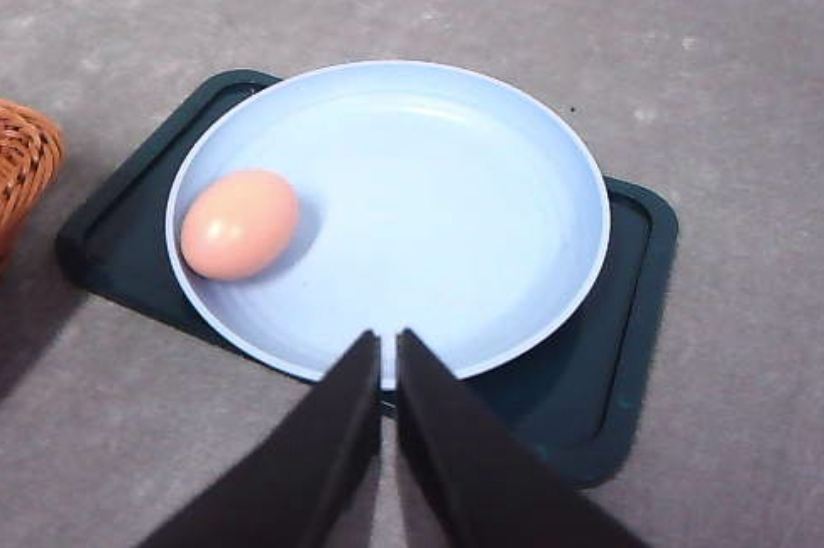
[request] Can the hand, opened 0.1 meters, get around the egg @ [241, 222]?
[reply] yes
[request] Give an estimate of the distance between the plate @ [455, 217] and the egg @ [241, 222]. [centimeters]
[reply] 10.7
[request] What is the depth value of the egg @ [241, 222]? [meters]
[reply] 0.321
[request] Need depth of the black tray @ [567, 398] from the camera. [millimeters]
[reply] 311
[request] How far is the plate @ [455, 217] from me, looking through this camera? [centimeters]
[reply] 37.1
